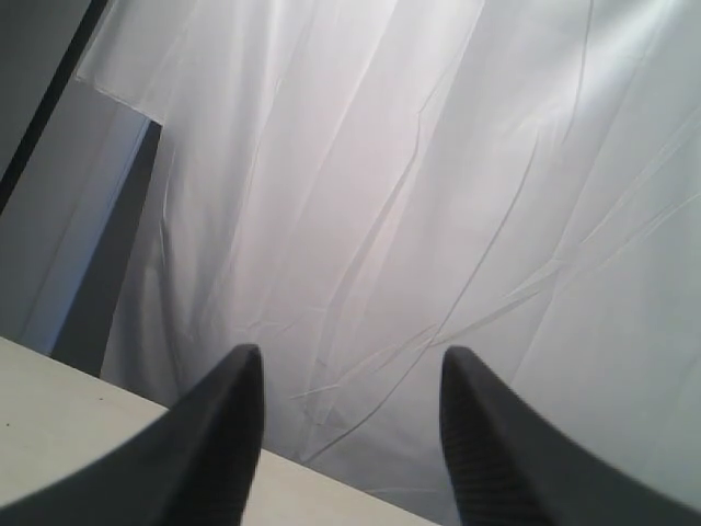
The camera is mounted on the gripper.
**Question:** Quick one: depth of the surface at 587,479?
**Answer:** 7 cm

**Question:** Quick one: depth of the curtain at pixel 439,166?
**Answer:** 82 cm

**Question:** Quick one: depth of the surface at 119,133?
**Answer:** 100 cm

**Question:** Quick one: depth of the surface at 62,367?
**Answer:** 70 cm

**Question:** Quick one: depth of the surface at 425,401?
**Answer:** 86 cm

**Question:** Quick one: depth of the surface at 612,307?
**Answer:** 83 cm

